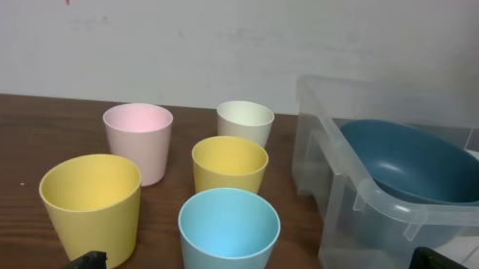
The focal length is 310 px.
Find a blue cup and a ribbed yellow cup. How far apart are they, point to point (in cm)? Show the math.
Blue cup: at (229, 221), depth: about 27.7 cm
Ribbed yellow cup: at (90, 187), depth: about 29.3 cm
Offset in the image plane: about 13.5 cm
Depth offset = 29.3 - 27.7 = 1.6 cm
Total distance = sqrt(offset in the image plane^2 + depth offset^2) = sqrt(13.5^2 + 1.6^2) = 13.6 cm
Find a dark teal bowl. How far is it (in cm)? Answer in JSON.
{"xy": [422, 170], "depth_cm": 40.0}
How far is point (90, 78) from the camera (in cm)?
55.4
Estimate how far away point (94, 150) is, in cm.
43.4
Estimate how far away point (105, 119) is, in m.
0.349
